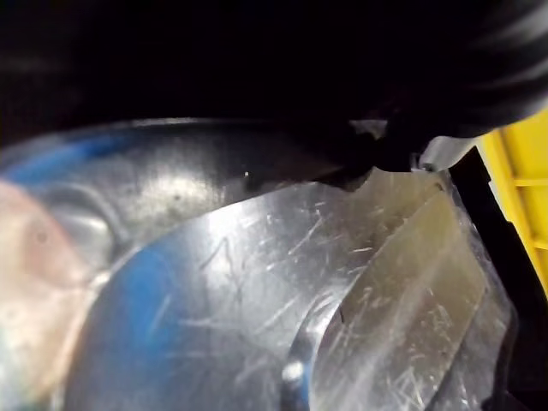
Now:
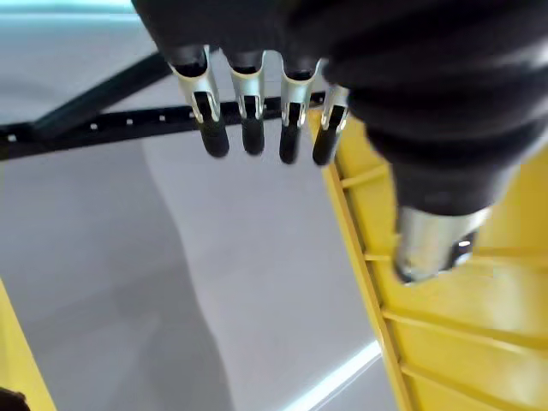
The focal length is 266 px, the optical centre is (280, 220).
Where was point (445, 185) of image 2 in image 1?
on the gripper
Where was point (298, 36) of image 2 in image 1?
on the gripper
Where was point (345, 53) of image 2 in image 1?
on the gripper
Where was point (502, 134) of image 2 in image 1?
on the gripper
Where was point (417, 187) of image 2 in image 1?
on the gripper
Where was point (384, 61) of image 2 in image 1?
on the gripper
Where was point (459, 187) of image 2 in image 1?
on the gripper
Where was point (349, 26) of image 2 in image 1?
on the gripper
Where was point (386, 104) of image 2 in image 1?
on the gripper
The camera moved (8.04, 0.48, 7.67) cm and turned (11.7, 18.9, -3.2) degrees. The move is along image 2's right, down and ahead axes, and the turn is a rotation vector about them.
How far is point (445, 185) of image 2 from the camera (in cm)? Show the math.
In image 1: it moves with the camera, so can't triangulate
Depth ≈ 6.8 cm
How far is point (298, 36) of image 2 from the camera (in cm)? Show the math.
In image 1: it moves with the camera, so can't triangulate
Depth ≈ 6.0 cm
